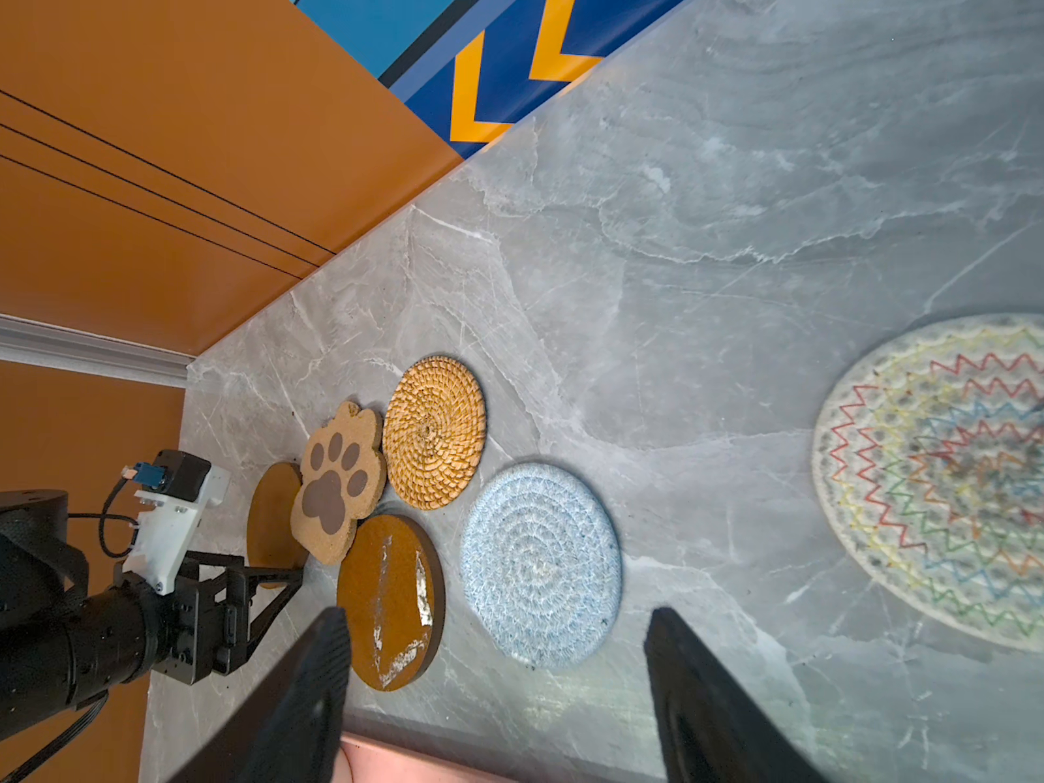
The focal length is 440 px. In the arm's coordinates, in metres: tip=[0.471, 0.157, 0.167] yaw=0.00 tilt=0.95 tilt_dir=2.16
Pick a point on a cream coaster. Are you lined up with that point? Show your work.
Cream coaster: pixel (990, 488)
Where the gripper would land if lowered straight down: (693, 563)
Offset right in the picture ≈ 0.104 m
Offset up in the picture ≈ 0.029 m
Picture right, in the arm's axes = (cos(yaw), sin(yaw)) = (cos(0.00), sin(0.00)) = (1.000, 0.000)
Picture up, in the arm's axes = (-sin(yaw), cos(yaw)) = (0.000, 1.000)
Move = offset right × picture right + offset up × picture up = 0.104 × (1.000, 0.000) + 0.029 × (0.000, 1.000) = (0.104, 0.029) m
New position = tip + move = (0.471, 0.157) + (0.104, 0.029) = (0.575, 0.186) m
Length of the move = √(0.104² + 0.029²) = 0.108 m
Lined up (within 0.02 m)? 0.108 ≥ 0.02, so no
